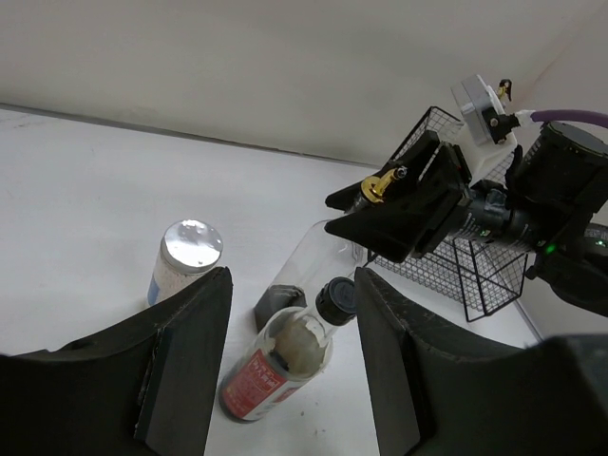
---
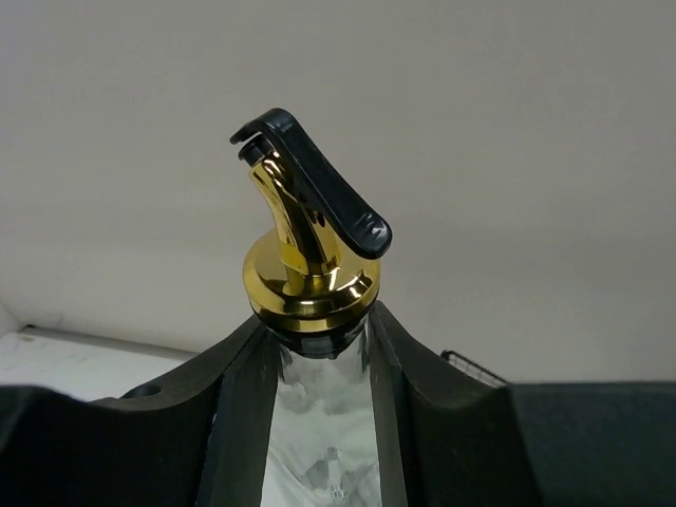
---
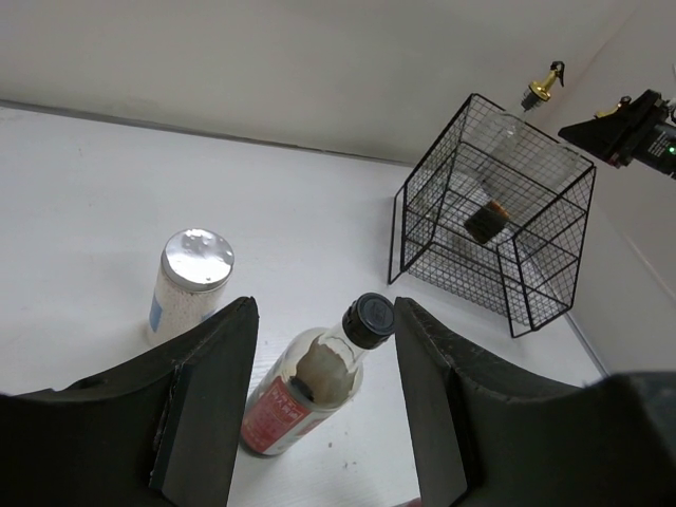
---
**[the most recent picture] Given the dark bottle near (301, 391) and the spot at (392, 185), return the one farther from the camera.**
the spot at (392, 185)

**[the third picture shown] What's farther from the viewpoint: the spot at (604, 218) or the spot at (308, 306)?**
The spot at (604, 218), it's more distant.

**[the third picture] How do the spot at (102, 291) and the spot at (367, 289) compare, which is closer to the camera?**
The spot at (102, 291) is closest.

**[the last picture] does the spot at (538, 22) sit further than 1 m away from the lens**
nope

